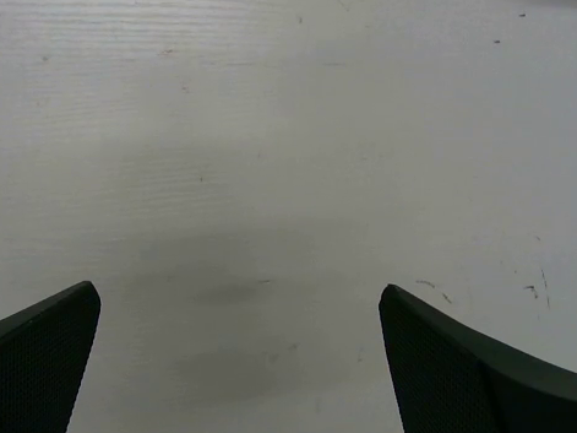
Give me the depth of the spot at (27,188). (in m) 0.258 m
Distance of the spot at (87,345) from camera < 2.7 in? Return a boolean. false
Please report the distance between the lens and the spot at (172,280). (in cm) 29.0 cm
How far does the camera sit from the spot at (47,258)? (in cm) 26.8 cm
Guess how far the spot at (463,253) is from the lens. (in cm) 33.6 cm
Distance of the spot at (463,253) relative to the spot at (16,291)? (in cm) 29.3 cm
